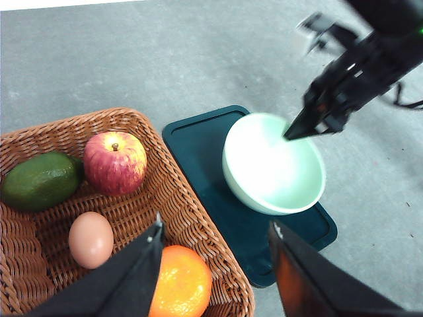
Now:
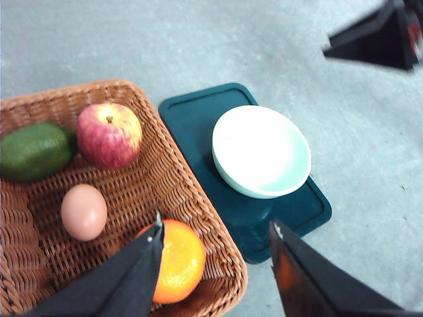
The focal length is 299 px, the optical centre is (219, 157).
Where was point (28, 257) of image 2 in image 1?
[37, 287]
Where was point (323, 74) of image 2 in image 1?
hidden
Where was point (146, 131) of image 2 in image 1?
[150, 156]
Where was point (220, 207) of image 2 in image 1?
[225, 229]
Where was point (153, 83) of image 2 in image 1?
[156, 109]
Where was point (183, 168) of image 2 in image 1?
[187, 193]
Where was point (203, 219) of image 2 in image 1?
[208, 244]
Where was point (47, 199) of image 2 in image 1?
[55, 227]
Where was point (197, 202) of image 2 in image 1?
[202, 226]
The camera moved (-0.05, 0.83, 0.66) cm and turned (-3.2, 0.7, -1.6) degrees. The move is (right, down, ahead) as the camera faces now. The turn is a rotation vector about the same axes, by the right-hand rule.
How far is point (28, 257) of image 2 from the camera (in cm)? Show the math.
Same point in image 1: (37, 287)
Lens distortion: small
Without the rotation = (37, 287) rotated by (3.2, -0.7, 1.6) degrees = (33, 263)
Disparity in y = 263 − 257 = 6 px, too small to triangulate
Depth by eye ≈ 28.2 cm
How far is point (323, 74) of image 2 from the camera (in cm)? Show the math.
Same point in image 1: hidden, so can't triangulate
Depth by eye ≈ 61.6 cm
